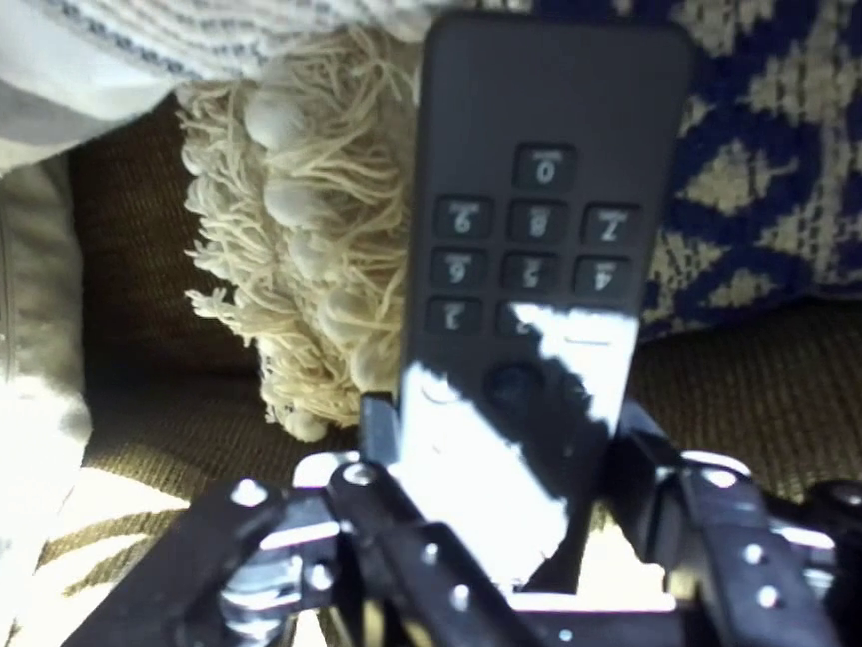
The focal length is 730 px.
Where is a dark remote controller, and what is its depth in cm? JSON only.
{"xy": [553, 98], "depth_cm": 12.5}
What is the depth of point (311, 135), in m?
0.208
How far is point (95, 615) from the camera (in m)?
0.091
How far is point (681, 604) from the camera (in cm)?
10.5
